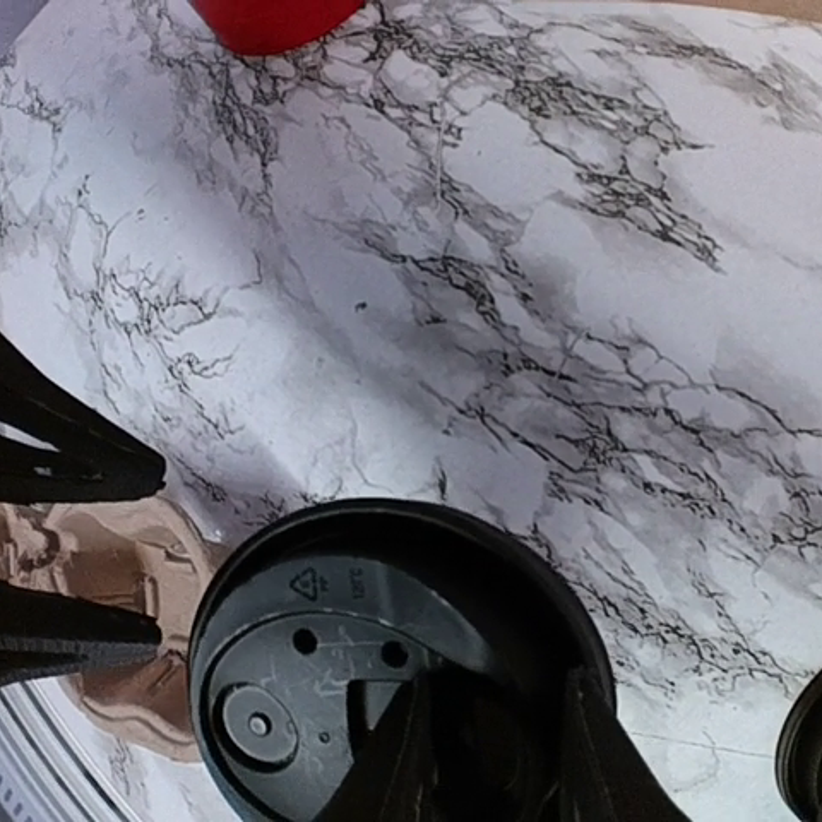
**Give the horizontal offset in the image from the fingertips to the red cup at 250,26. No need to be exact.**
It comes to 12 centimetres left.

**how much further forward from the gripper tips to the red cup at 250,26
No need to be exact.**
About 24 centimetres.

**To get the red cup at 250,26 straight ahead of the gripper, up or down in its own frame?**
It's up.

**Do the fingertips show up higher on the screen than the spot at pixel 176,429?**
No.

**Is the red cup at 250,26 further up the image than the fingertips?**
Yes.

